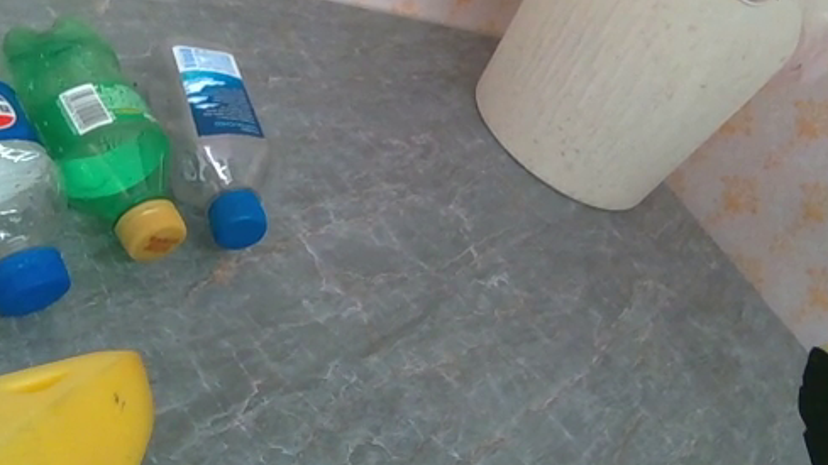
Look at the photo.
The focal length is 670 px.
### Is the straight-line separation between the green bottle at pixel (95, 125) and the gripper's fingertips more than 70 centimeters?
No.

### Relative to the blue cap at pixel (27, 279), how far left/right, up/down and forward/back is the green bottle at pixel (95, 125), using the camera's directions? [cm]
0.3 centimeters to the right, 6.9 centimeters up, 5.0 centimeters forward.

